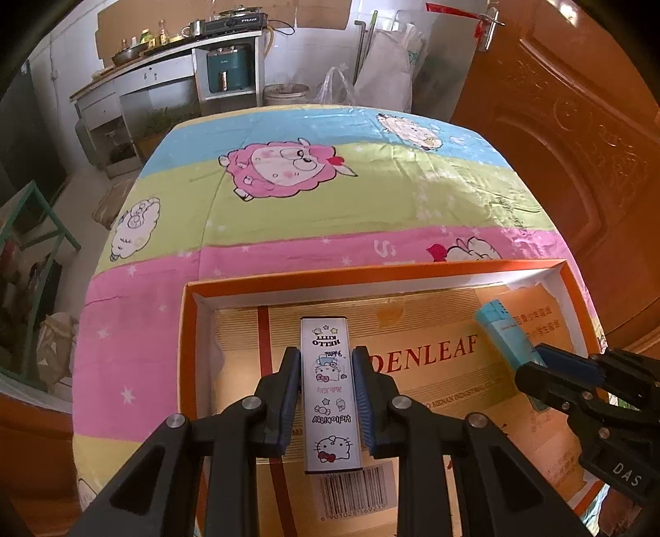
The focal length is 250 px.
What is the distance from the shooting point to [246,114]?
0.946 feet

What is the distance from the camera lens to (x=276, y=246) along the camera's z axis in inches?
6.81

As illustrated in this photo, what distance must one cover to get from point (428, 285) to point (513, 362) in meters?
0.075

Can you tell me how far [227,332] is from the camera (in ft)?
0.449

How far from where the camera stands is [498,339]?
0.128 metres

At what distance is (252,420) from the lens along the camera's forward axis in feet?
0.239

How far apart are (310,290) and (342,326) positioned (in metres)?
0.026

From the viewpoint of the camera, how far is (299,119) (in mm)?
279

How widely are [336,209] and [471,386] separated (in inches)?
6.39

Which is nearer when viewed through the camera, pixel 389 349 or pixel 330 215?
pixel 389 349

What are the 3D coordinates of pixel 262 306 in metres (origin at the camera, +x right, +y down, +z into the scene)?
(-0.039, 0.010, 0.146)

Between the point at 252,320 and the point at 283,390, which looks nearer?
the point at 283,390

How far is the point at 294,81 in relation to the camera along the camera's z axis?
1.275 metres

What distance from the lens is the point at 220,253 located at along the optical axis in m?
0.166

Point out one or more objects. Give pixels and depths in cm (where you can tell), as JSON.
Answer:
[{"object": "quilt", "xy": [313, 206], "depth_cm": 19.6}, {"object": "white Hello Kitty lighter", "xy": [327, 396], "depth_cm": 10.7}, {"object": "teal lighter", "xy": [499, 330], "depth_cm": 12.8}, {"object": "shallow orange-rimmed box", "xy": [371, 272], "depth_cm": 13.1}, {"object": "kitchen counter", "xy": [164, 70]}, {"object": "brown wooden door", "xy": [578, 144]}]

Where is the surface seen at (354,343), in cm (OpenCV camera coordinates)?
(1.5, 3.0, 13.9)

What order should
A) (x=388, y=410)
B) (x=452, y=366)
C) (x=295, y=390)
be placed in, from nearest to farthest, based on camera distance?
(x=388, y=410)
(x=295, y=390)
(x=452, y=366)

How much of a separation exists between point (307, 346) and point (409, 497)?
86 millimetres
